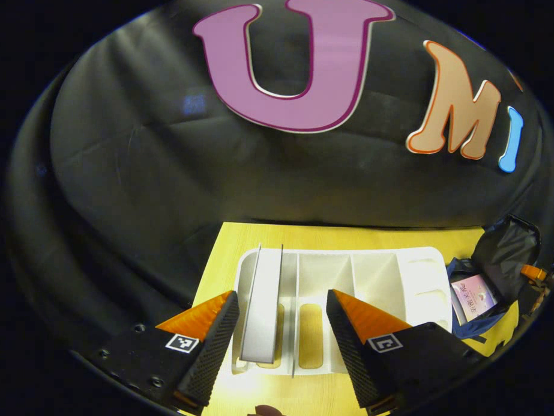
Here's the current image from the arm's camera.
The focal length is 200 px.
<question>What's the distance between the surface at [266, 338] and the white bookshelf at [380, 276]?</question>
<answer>~10.3 inches</answer>
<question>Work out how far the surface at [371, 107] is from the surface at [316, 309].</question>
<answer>Close to 17.9 inches.</answer>
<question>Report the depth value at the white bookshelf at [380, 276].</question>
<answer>That's 11.6 inches.</answer>
